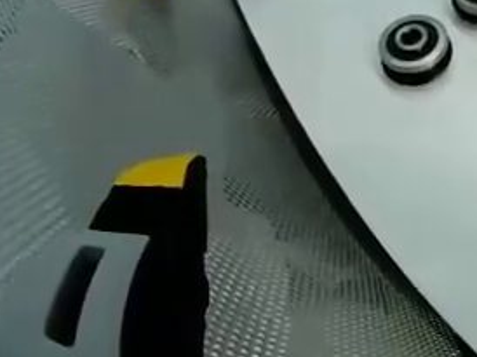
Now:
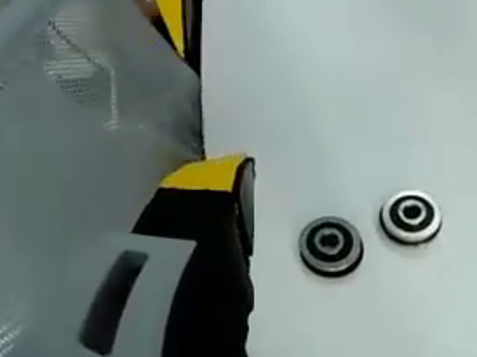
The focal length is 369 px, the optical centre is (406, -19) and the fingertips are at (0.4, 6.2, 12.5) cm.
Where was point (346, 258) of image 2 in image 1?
[431, 54]
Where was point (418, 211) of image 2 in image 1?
out of view
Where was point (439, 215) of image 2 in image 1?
out of view
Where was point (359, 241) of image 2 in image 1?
[443, 31]
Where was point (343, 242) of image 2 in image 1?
[427, 36]
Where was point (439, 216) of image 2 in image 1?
out of view
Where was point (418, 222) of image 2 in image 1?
out of view
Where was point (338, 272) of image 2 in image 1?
[424, 73]
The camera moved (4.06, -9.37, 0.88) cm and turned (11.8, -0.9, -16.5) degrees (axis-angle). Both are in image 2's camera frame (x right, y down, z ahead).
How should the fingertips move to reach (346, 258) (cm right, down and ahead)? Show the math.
Same point in image 1: (431, 54)
Lens distortion: too large to triangulate
Depth ≈ 18.6 cm
Right of the camera ≈ -3.9 cm
Down from the camera ≈ 17.8 cm
Offset = (right, down, depth) - fingertips = (-3.9, 17.8, 18.6) - (0.4, 6.2, 12.5) = (-4.3, 11.6, 6.1) cm
Would the fingertips close on that exact spot? no
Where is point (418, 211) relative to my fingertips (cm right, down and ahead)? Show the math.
Same point in image 1: out of view, so can't triangulate
Depth ≈ 22.0 cm
Right of the camera ≈ 0.8 cm
Down from the camera ≈ 15.9 cm
Offset = (right, down, depth) - fingertips = (0.8, 15.9, 22.0) - (0.4, 6.2, 12.5) = (0.4, 9.7, 9.5) cm
Would the fingertips close on that exact spot? no
